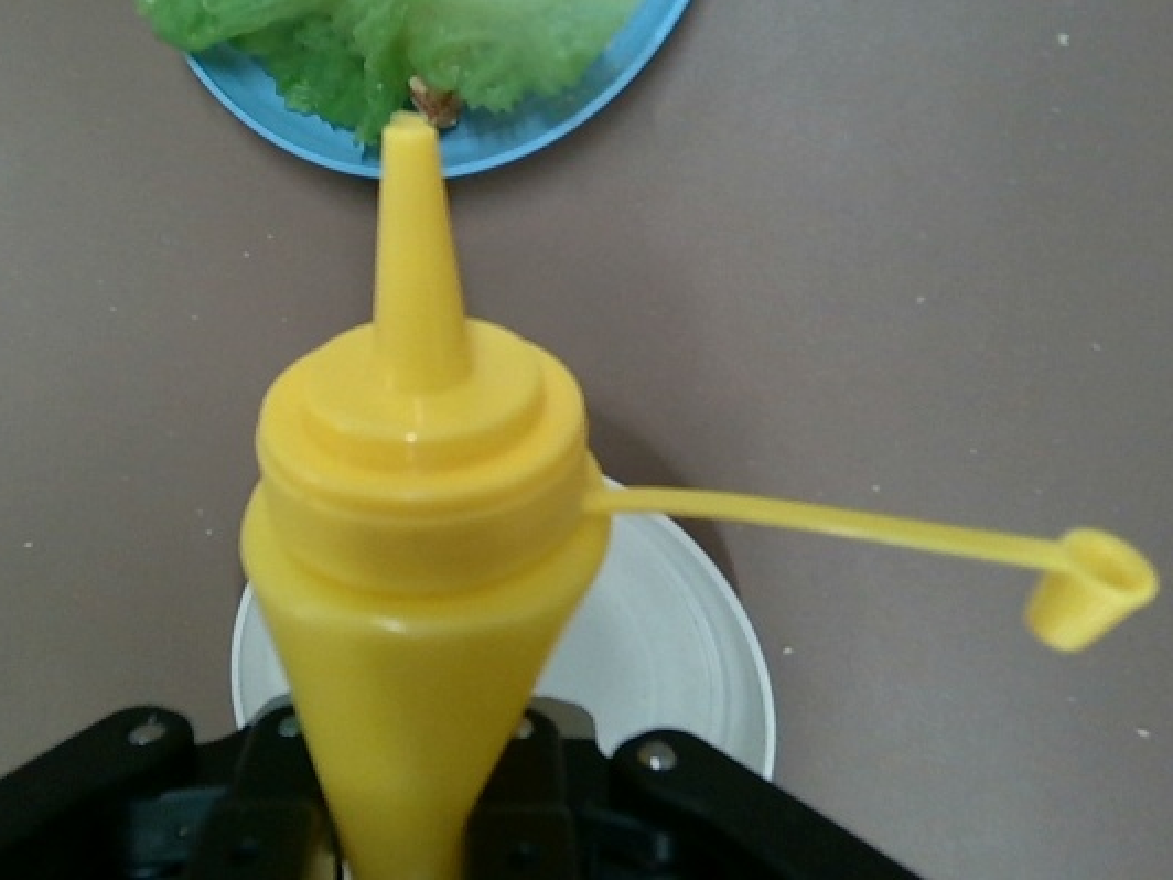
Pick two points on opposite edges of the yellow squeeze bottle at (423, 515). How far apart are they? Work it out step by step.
Actual span ≈ 4.0 cm
Edge pixels: (256, 440), (586, 588)
Span in pixels = √((586 − 256)² + (588 − 440)²) = 362 px
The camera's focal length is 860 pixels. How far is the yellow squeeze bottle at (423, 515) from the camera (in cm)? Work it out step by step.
Depth = focal length × actual span / span in pixels = 860 × 4.0 / 362 = 9.5 cm
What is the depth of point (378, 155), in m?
0.292
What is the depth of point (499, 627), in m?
0.091
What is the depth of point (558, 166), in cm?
29.9
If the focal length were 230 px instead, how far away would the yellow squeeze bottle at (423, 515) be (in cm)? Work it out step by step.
Depth = focal length × actual span / span in pixels = 230 × 4.0 / 362 = 2.5 cm
